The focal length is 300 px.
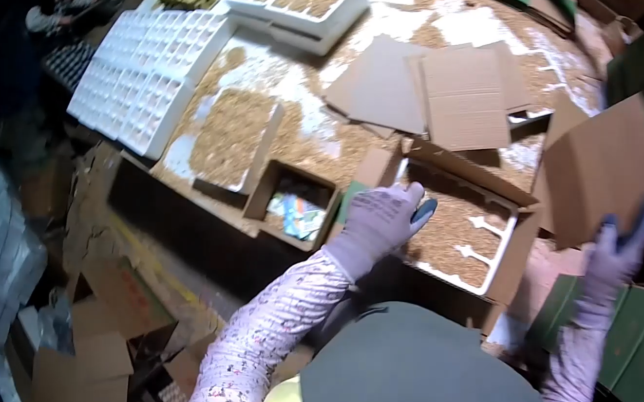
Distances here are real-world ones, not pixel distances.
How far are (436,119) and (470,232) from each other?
0.29 m

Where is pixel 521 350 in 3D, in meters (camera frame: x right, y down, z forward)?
(0.494, 0.370, 0.559)

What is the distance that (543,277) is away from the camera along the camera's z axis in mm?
577

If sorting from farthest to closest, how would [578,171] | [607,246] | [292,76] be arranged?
[292,76] > [578,171] > [607,246]

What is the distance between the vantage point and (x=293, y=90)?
2.472 feet

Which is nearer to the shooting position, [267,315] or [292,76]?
[267,315]

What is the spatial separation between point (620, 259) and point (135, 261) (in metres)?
2.04

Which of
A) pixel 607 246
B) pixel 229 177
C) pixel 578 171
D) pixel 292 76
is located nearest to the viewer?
pixel 607 246

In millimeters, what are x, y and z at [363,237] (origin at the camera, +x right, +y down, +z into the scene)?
(52, 46, 368)

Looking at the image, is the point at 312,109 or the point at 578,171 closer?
the point at 578,171

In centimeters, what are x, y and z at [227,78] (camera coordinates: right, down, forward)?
(-28.7, -36.1, 79.9)

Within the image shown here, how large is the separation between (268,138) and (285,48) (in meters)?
0.29

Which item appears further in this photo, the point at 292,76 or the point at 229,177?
the point at 292,76

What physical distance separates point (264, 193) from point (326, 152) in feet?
0.59

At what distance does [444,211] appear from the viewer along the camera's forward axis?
508 mm

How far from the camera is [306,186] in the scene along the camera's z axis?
688 mm

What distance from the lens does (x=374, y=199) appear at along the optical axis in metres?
0.37

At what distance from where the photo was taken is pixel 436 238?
503 mm

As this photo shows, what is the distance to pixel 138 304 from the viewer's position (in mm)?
1244

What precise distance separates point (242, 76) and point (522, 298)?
96.2 cm

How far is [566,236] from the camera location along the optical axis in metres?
0.34

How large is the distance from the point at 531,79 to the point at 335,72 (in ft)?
1.66

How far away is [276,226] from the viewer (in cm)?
68.8
